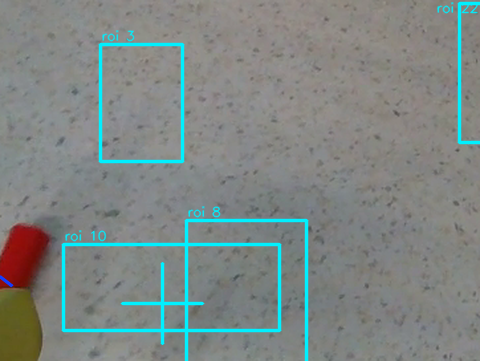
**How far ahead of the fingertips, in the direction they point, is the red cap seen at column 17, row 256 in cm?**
9.2

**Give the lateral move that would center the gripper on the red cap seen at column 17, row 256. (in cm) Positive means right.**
-10.9

